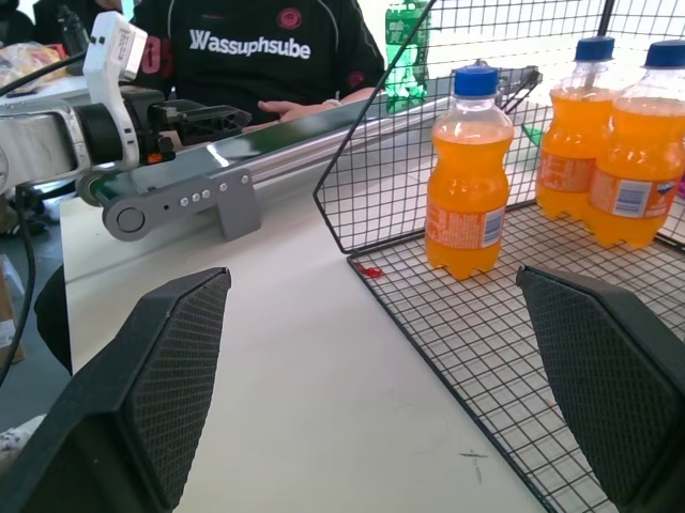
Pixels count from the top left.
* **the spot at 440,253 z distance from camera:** 339mm.
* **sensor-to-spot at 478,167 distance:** 294mm.
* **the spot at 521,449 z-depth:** 222mm.
